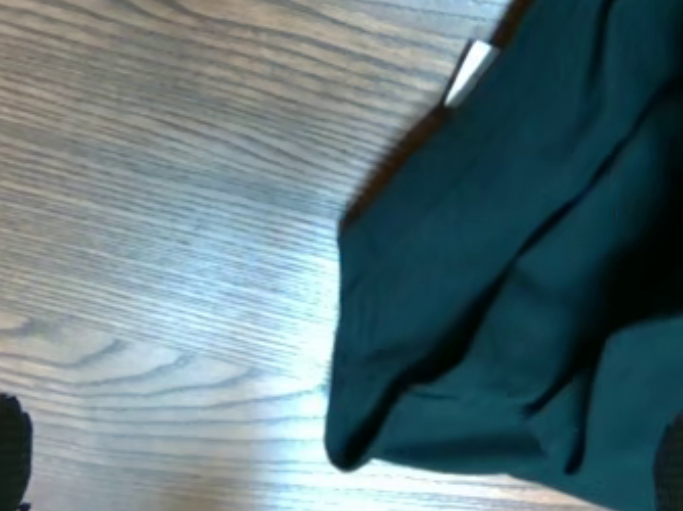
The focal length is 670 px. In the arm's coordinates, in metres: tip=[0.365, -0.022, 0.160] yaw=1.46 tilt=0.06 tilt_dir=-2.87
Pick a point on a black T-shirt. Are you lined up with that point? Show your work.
Black T-shirt: pixel (673, 178)
Spot straight below the gripper: (357, 114)
Offset right in the image ≈ 0.117 m
Offset up in the image ≈ -0.017 m
Image right, in the arm's axes = (cos(yaw), sin(yaw)) = (cos(1.46), sin(1.46)) = (0.111, 0.994)
Image up, in the arm's axes = (-sin(yaw), cos(yaw)) = (-0.994, 0.111)
Move = offset right × image right + offset up × image up = 0.117 × (0.111, 0.994) + (-0.017) × (-0.994, 0.111) = (0.030, 0.114) m
Goal = tip + move = (0.365, -0.022) + (0.030, 0.114) = (0.395, 0.092) m
Distance to move = √(0.030² + 0.114²) = 0.118 m
Lined up (within 0.02 m)? 0.118 ≥ 0.02, so no
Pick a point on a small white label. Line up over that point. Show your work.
Small white label: pixel (469, 70)
Spot straight below the gripper: (357, 114)
Offset right in the image ≈ 0.040 m
Offset up in the image ≈ 0.018 m
Image right, in the arm's axes = (cos(yaw), sin(yaw)) = (cos(1.46), sin(1.46)) = (0.111, 0.994)
Image up, in the arm's axes = (-sin(yaw), cos(yaw)) = (-0.994, 0.111)
Move = offset right × image right + offset up × image up = 0.040 × (0.111, 0.994) + 0.018 × (-0.994, 0.111) = (-0.013, 0.042) m
Goal = tip + move = (0.365, -0.022) + (-0.013, 0.042) = (0.352, 0.020) m
Distance to move = √((-0.013)² + 0.042²) = 0.044 m
Lined up already (within 0.02 m)? 0.044 ≥ 0.02, so no
